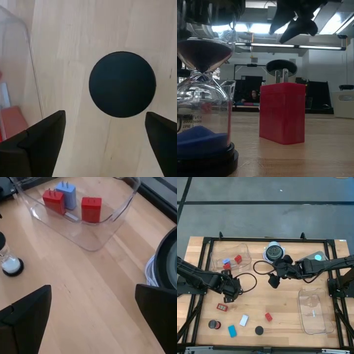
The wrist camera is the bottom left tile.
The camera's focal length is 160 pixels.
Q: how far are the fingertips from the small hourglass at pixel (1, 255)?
236 millimetres.

